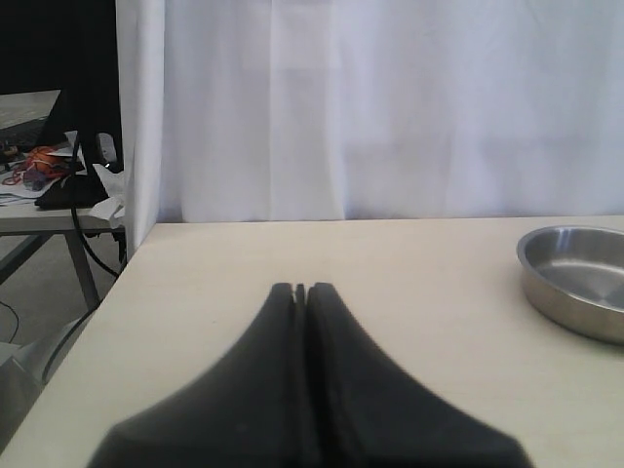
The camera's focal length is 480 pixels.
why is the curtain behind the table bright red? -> The curtain isn't red, it's white.
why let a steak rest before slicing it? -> Resting helps the meat hold on to its juices, so less runs out when you cut it.
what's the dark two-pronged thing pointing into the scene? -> the gripper's fingers
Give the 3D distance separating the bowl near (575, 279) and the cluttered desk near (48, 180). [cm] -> 92.0
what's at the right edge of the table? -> It's a round, shallow metal bowl, partly cut off by the frame.
